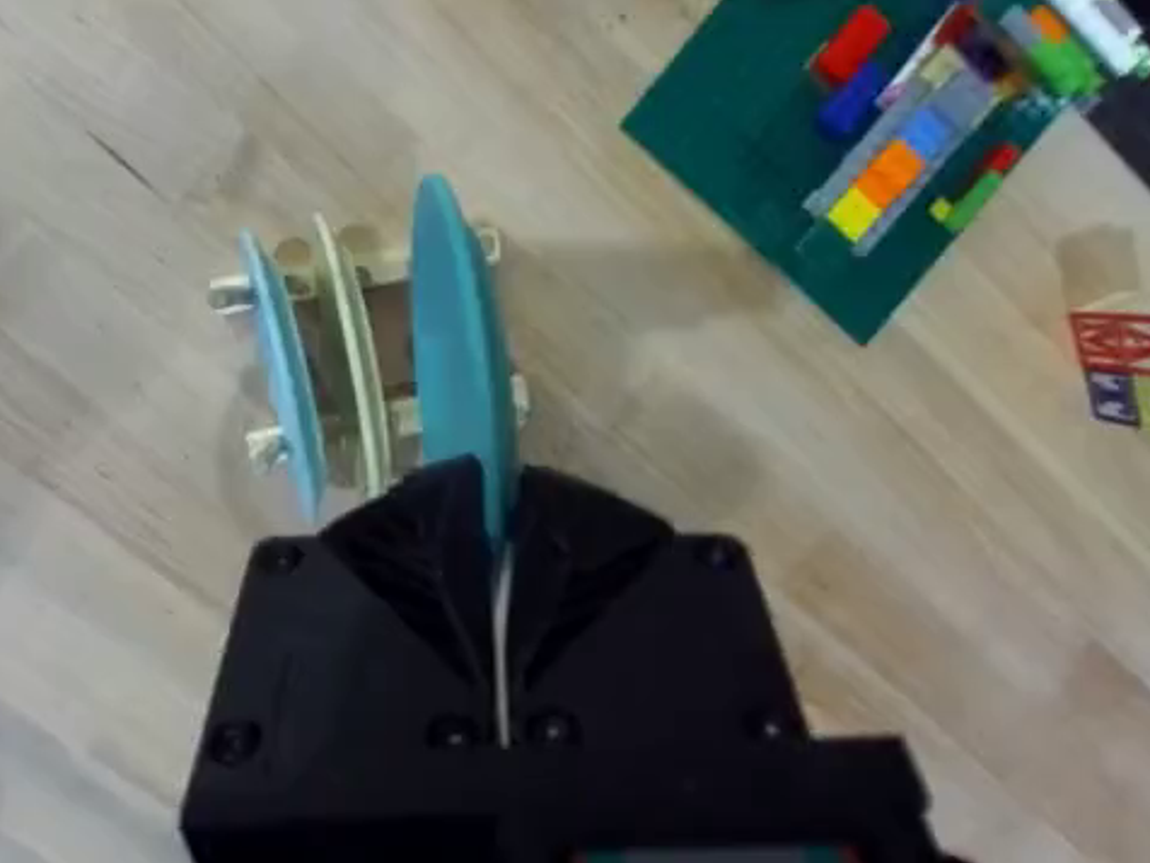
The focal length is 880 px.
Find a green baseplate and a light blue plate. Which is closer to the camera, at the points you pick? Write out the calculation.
Green baseplate: pixel (718, 119), depth ≈ 40.5 cm
Light blue plate: pixel (283, 361), depth ≈ 28.3 cm
Compare the depths: 28.3 < 40.5
Closer: light blue plate
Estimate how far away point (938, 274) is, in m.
0.432
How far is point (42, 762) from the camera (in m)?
0.414
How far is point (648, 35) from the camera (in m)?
0.398
